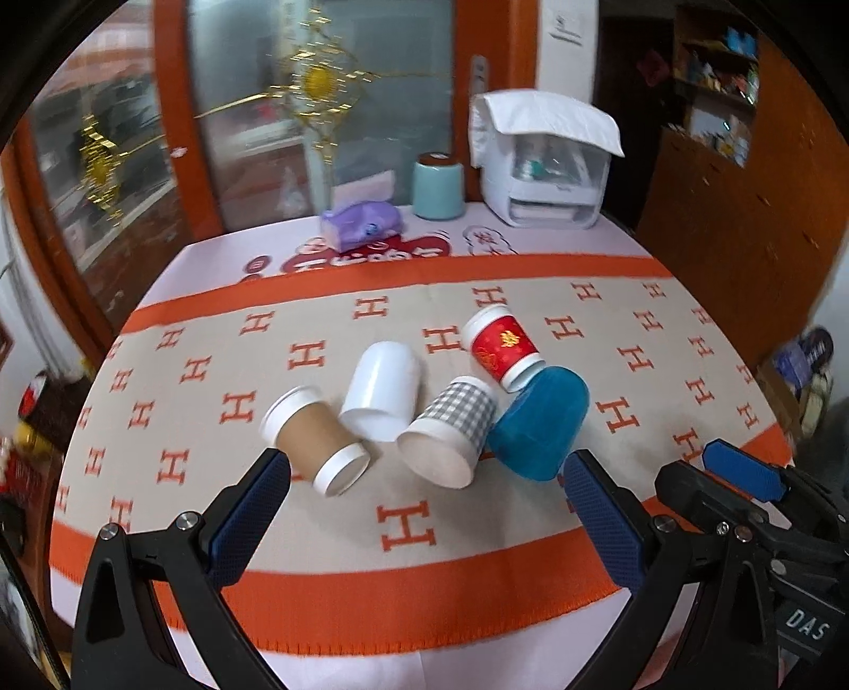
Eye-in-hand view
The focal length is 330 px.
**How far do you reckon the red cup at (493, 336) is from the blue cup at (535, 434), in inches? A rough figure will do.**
5 in

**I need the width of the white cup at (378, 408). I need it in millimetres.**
63 mm

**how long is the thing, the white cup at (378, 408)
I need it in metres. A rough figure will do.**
0.10 m

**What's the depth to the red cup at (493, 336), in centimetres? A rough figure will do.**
33 cm

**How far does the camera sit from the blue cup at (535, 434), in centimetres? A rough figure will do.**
25 cm

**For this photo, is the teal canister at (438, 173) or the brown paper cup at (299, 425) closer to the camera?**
the brown paper cup

